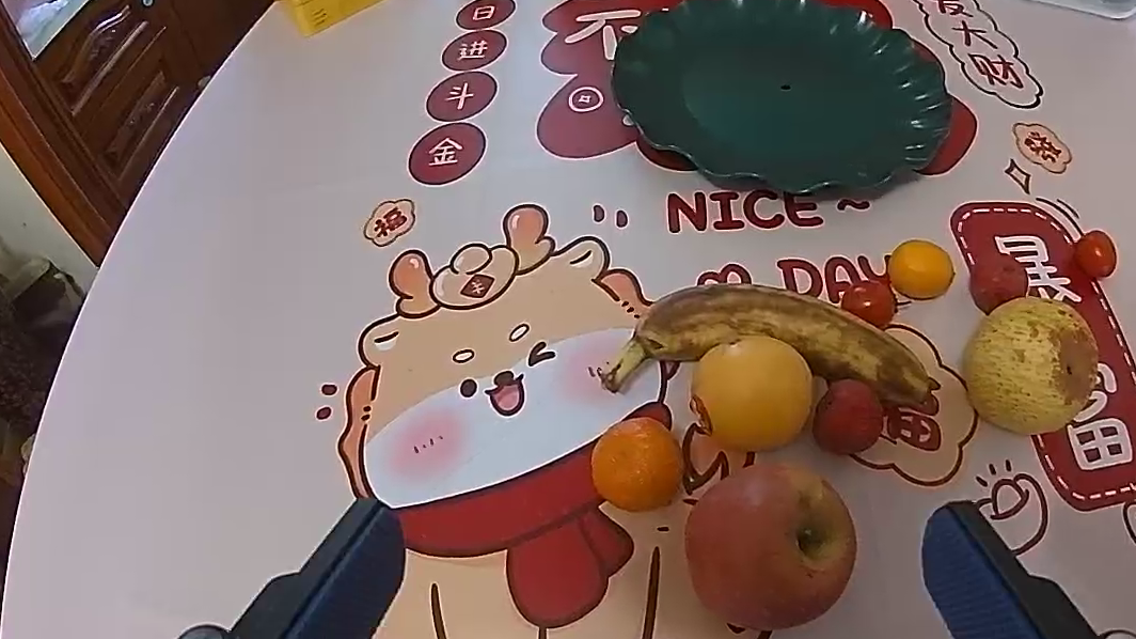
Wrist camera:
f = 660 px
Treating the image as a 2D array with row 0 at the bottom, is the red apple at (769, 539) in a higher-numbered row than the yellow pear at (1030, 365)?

no

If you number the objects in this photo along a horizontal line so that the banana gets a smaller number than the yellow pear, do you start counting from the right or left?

left

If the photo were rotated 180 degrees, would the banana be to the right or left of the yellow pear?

right

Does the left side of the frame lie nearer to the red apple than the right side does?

no

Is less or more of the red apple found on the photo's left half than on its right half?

less

